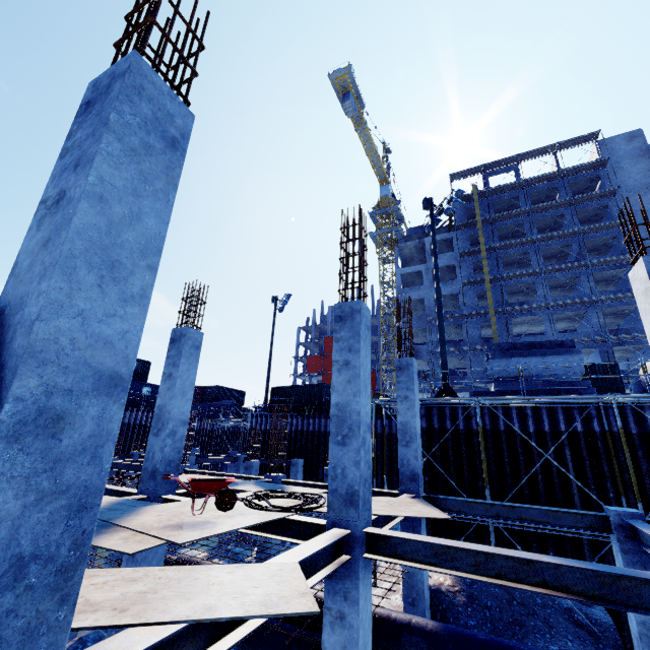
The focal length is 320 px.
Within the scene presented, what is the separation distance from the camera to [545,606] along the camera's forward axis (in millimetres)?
9531

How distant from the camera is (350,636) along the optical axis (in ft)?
16.1

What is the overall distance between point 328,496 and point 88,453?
15.2ft

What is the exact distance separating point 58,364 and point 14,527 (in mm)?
806

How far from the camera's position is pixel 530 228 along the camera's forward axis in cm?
3800

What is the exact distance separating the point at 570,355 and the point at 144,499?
17.9 metres

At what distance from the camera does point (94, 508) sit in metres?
1.91

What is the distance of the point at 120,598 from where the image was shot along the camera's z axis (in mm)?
2789

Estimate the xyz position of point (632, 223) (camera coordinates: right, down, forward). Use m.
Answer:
(4.90, -1.61, 5.18)

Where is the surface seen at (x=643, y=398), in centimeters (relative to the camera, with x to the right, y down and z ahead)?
(990, 229, 1011)

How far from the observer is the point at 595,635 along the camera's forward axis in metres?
8.93

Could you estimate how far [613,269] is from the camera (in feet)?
109

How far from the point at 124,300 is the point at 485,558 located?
224 inches

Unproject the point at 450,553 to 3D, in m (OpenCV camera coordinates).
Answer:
(1.89, 3.44, 4.91)

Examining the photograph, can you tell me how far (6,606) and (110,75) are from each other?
11.3ft

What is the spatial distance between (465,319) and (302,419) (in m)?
22.1

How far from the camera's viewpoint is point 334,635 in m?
4.99

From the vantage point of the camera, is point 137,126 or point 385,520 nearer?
point 137,126

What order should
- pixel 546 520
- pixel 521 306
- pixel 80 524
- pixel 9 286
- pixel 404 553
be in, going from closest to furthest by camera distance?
pixel 80 524 < pixel 9 286 < pixel 404 553 < pixel 546 520 < pixel 521 306

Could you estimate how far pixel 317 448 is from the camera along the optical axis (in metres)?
24.5

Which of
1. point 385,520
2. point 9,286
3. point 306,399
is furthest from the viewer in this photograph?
point 306,399

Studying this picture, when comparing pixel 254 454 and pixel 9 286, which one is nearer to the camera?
pixel 9 286

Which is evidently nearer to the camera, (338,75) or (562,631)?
(562,631)
